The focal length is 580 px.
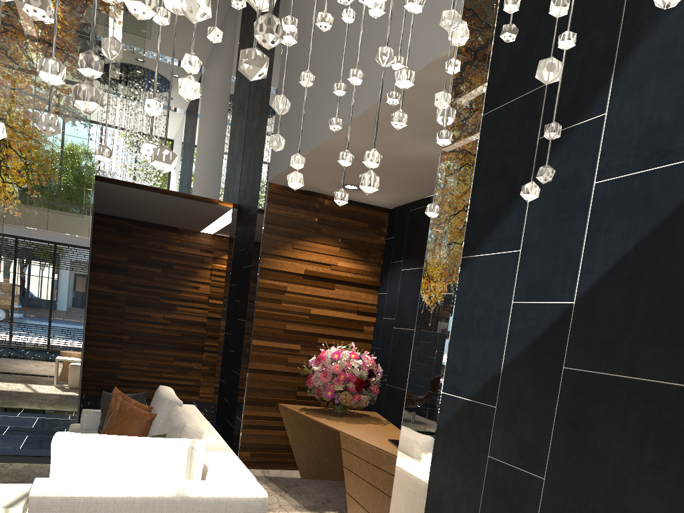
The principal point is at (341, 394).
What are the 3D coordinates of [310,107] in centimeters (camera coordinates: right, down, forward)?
(-24, -218, 438)

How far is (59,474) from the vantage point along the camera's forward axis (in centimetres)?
264

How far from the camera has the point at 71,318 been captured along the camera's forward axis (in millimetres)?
6230

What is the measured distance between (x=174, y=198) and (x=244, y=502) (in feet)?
17.2

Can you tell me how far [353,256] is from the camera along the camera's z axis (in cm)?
587

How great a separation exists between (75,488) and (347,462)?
7.28 ft

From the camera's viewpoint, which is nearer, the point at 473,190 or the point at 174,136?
the point at 473,190

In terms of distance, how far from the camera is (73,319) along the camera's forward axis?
6.24 m

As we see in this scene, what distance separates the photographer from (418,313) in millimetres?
2639

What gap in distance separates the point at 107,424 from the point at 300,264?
245cm

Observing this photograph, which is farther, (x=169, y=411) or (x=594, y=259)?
(x=169, y=411)

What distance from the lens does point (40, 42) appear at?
16.4 ft

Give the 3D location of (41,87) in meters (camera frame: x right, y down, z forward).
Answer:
(-2.63, -2.69, 5.04)

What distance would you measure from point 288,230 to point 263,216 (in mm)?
269

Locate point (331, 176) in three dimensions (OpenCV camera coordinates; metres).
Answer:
(-0.09, -1.88, 4.94)

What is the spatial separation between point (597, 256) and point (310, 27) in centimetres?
393

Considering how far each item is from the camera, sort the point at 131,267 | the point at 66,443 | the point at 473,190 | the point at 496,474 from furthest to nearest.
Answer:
the point at 131,267 > the point at 66,443 > the point at 473,190 > the point at 496,474

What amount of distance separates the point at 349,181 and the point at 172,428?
2.81 meters

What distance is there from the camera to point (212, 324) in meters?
9.66

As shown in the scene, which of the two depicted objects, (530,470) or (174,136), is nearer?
(530,470)

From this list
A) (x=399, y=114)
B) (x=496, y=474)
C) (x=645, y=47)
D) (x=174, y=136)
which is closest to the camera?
(x=399, y=114)

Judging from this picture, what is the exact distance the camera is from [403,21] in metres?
1.41

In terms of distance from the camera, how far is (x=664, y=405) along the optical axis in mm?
1456
